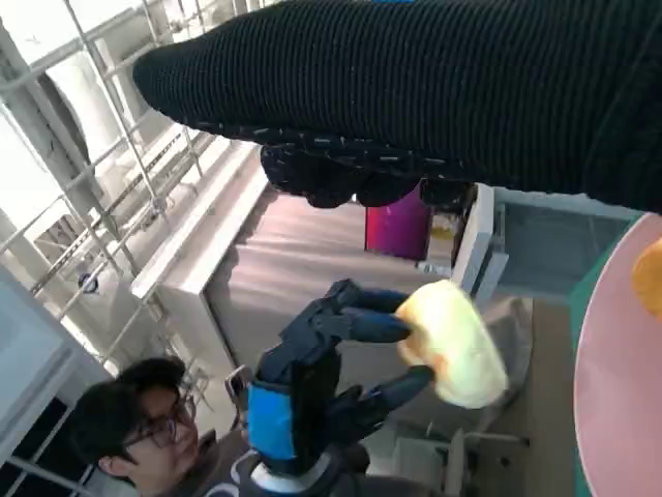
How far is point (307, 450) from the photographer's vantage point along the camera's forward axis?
294 mm

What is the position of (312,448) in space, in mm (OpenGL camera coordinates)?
(-12, -145, -299)

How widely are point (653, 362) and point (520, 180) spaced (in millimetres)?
277

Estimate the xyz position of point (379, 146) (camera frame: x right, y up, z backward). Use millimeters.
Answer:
(9, 18, -76)

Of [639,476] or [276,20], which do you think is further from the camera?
[639,476]

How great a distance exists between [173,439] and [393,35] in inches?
27.86

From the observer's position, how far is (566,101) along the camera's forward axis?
0.063m

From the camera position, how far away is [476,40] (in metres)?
0.067

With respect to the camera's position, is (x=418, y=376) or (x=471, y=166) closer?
(x=471, y=166)

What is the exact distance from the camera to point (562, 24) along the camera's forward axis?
62 mm

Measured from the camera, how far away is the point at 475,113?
2.69 inches

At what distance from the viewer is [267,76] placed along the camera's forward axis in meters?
0.075

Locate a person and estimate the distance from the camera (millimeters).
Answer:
(136,413), 608 millimeters

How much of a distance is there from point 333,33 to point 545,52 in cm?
3.4

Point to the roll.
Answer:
[454,346]

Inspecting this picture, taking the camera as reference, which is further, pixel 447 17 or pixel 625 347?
pixel 625 347

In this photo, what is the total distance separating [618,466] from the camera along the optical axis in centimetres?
24.0

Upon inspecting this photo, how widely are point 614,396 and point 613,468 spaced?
0.050m

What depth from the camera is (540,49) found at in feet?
0.207
